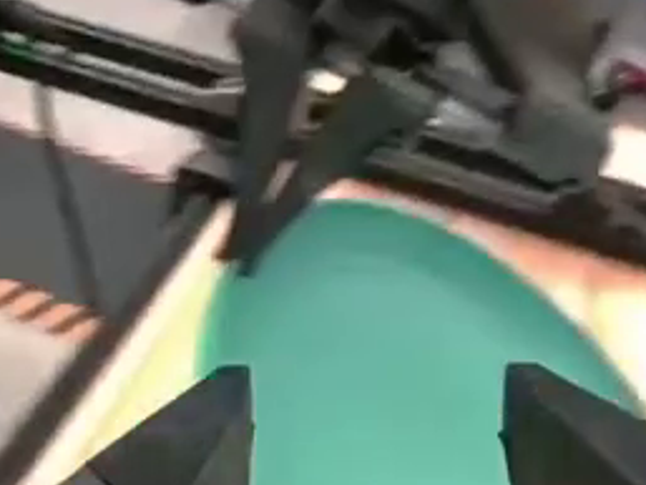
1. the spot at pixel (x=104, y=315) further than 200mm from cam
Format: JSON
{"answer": true}
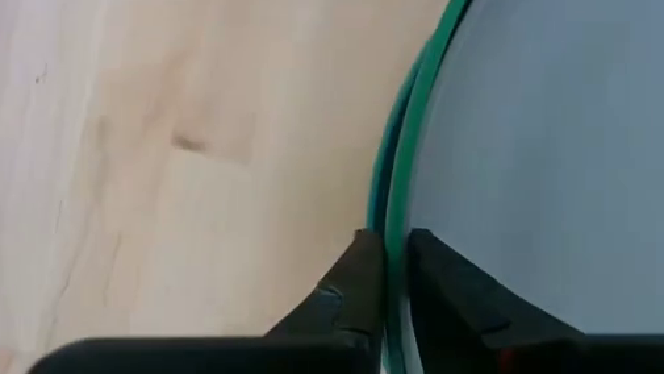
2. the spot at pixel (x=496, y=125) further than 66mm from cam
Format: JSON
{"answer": true}
